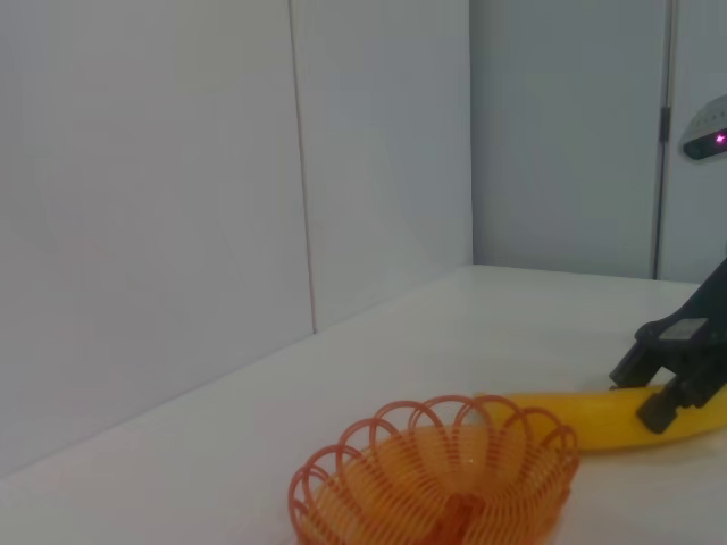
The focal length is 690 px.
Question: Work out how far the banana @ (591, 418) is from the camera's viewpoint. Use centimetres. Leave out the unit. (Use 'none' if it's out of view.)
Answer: 44.1

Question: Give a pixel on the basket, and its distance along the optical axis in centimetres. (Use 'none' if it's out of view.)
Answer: (437, 477), 39.0 cm

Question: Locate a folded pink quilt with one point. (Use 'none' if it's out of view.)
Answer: none

